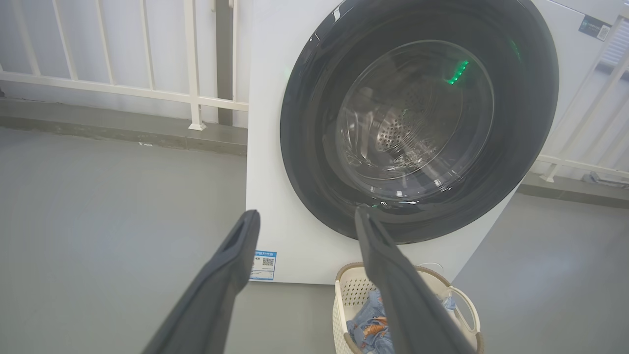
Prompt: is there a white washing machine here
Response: Yes.

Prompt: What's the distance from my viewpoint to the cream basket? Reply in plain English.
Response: The depth is 0.591 m.

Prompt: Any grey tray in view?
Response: No.

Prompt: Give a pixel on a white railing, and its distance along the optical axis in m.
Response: (191,64), 1.003 m

